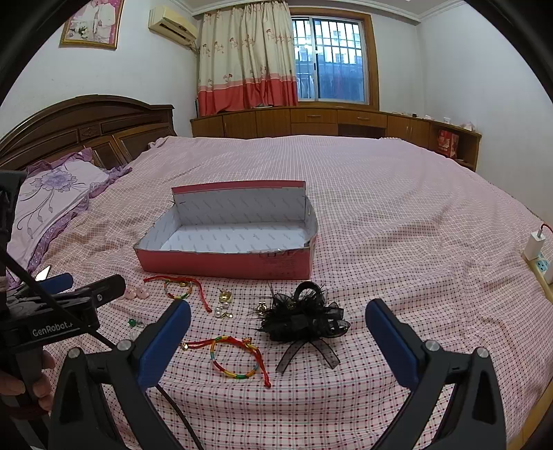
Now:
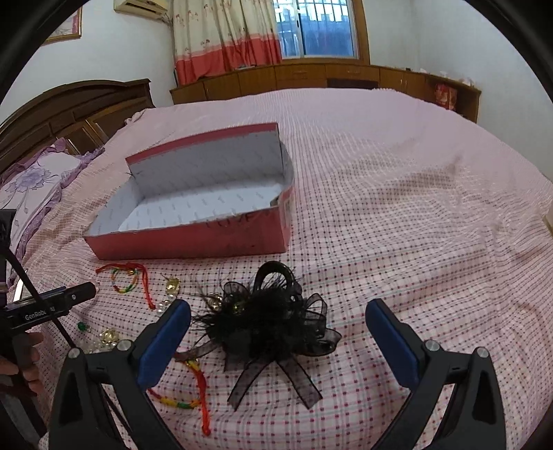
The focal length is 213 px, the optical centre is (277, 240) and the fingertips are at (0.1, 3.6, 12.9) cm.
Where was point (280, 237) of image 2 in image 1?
[308, 269]
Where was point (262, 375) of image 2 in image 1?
[299, 352]
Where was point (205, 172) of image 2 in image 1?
[241, 212]
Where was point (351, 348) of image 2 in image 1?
[355, 336]
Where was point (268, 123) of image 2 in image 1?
[297, 179]
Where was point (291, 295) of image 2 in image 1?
[319, 302]
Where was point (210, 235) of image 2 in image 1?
[258, 263]
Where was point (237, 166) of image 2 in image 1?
[268, 211]
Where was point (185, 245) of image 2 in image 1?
[233, 268]
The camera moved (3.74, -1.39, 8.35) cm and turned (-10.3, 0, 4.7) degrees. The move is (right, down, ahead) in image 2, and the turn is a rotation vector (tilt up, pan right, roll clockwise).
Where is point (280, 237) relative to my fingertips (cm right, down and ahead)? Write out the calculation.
Match in image 1: (308, 269)
Lens distortion: small
Corrected for the turn = (308, 269) rotated by (10.3, 0, -4.7) degrees = (308, 228)
Shift in x = 308 - 280 = 28 px
Pixels from centre = 308 - 277 = 31 px
Depth = (focal length * move right - pixels from centre * move ahead) / shift = (213 * 3.74 - 31 * 8.35) / 28 = (796.62 - 258.85) / 28 = 537.77 / 28 = 19.2 cm
Right of the camera = (x - centre x) * depth / focal length = (280 - 277) * 19.2 / 213 = 0.3 cm
Down from the camera = (y - centre y) * depth / focal length = (237 - 240) * 19.2 / 213 = -0.3 cm
From the fingertips = (right, down, depth) - fingertips = (0.3, -0.3, 19.2) - (0.1, 3.6, 12.9) = (0.2, -3.9, 6.3) cm
If I closed now, would that point be between the fingertips? no
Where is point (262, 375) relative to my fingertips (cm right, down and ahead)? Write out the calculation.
Match in image 1: (299, 352)
Lens distortion: large, but it mostly cancels out here
Corrected for the turn = (299, 352) rotated by (10.3, 0, -4.7) degrees = (304, 305)
Shift in y = 305 - 375 = -70 px
Pixels from centre = 305 - 240 = 65 px
Depth = (focal length * move down - pixels from centre * move ahead) / shift = (213 * (-1.39) - 65 * 8.35) / (-70) = (-296.07 - 542.75) / (-70) = -838.82 / (-70) = 12.0 cm
Right of the camera ≈ -1.0 cm
Down from the camera ≈ 8.9 cm
From the fingertips = (right, down, depth) - fingertips = (-1.0, 8.9, 12.0) - (0.1, 3.6, 12.9) = (-1.1, 5.3, -0.9) cm
If I closed now, would that point be between the fingertips? no
